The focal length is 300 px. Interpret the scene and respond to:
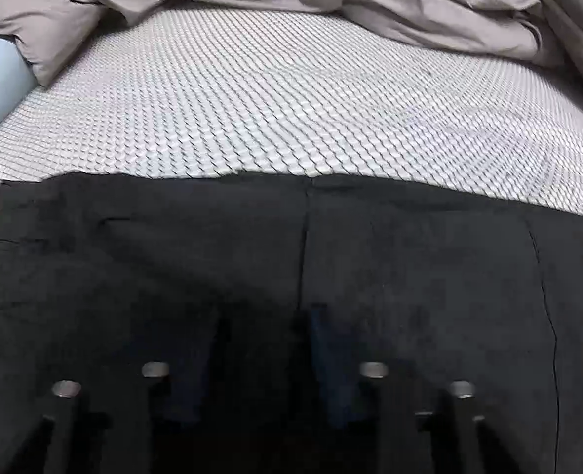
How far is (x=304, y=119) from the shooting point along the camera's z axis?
0.796 ft

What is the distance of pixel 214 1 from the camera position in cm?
38.2

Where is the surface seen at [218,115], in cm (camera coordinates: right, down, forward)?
(-6.0, -10.4, 24.1)

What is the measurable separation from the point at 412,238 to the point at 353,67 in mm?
241

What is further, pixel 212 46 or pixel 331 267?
pixel 212 46

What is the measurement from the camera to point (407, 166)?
0.219 metres

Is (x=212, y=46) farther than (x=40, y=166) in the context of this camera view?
Yes

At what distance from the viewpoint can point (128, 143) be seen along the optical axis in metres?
0.222

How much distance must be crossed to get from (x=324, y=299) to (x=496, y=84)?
16.59 inches

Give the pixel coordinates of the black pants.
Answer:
[396,269]

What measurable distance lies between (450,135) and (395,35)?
0.217 m

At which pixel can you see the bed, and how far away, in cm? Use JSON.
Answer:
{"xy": [272, 96], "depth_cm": 26.1}

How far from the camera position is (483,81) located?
32.7cm

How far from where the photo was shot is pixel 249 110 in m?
0.247

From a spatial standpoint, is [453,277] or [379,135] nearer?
[453,277]

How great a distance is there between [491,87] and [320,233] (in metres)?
0.375

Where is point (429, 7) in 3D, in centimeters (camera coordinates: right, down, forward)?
(20.7, -32.6, 31.2)

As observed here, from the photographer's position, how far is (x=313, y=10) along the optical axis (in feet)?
1.230

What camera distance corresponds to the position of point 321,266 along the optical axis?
0.148 metres
